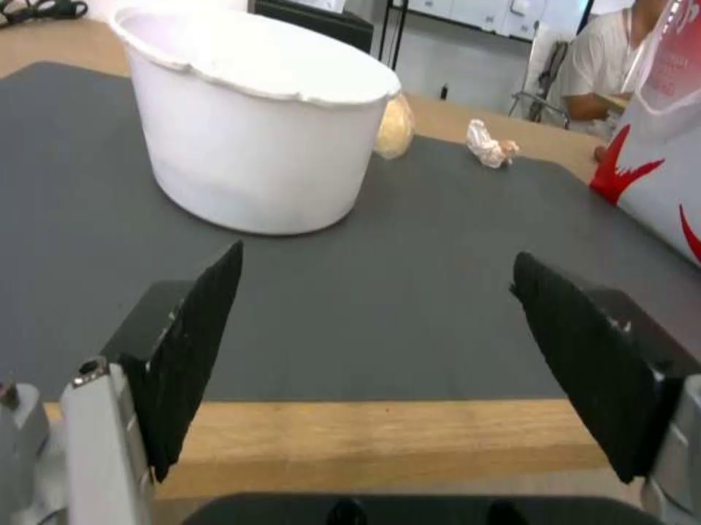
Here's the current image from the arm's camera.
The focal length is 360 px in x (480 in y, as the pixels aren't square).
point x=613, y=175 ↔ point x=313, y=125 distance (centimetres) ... 51.6
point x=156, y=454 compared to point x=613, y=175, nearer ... point x=156, y=454
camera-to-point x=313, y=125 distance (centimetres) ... 22.8
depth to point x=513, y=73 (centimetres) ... 330.1
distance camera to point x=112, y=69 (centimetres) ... 46.4
